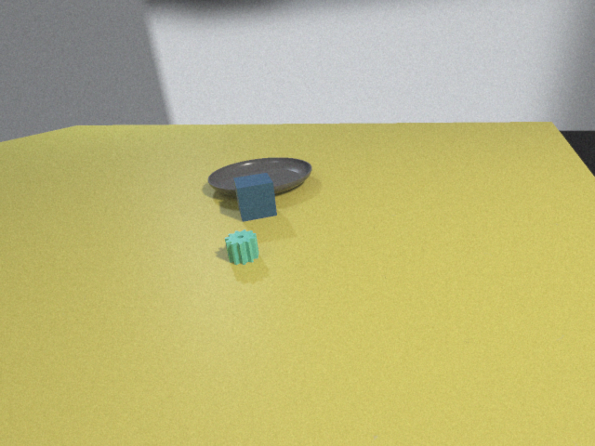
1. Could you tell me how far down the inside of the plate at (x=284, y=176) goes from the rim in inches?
about 0.6 inches
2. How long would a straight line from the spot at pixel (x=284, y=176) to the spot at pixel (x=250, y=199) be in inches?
about 5.7 inches
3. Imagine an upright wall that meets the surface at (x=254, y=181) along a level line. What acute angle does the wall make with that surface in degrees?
about 88°
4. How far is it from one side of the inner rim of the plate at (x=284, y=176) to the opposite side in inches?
about 5.7 inches
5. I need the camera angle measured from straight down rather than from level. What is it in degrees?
about 65°
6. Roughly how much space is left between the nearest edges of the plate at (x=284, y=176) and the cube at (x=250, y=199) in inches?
about 0.2 inches
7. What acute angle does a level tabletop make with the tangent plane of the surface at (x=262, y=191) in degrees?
about 90°
